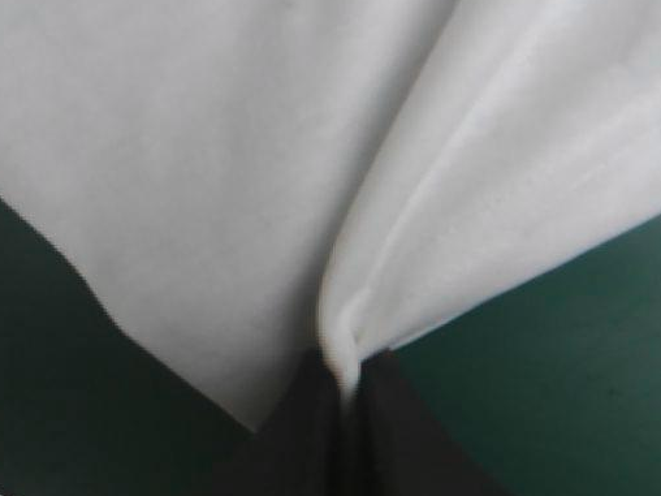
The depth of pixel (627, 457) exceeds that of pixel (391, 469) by 0.041 m.
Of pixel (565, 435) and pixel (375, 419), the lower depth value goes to pixel (375, 419).
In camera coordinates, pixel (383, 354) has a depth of 0.113 m.
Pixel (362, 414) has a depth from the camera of 0.100 m.
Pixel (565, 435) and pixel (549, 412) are 0.006 m apart.
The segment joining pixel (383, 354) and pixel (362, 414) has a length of 0.015 m.
